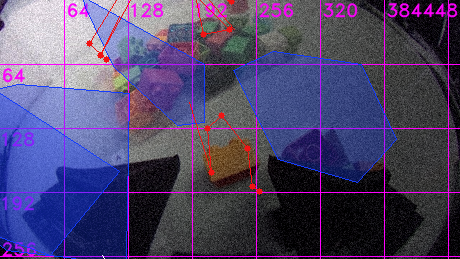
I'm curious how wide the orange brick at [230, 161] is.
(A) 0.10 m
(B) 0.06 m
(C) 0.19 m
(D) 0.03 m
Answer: (D) 0.03 m
